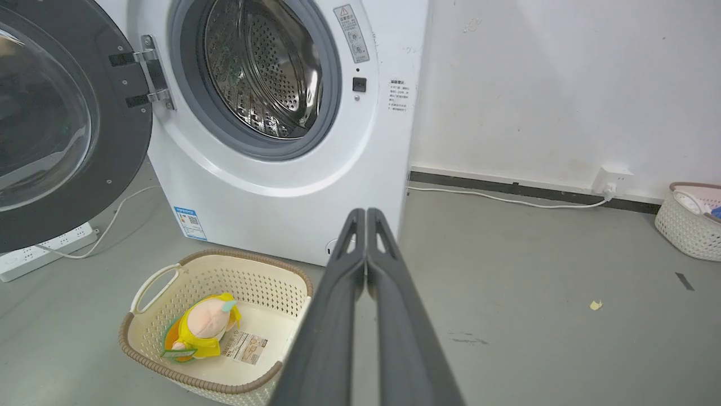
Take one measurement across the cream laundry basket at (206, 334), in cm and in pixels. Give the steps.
Real size ~ 25.8 cm
Edges: (185, 387), (240, 252)
Apparent size = sqrt((240 - 185)**2 + (387 - 252)**2) = 146 px
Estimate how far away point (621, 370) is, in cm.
53.0
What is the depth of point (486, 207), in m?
0.98
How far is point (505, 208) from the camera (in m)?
0.98
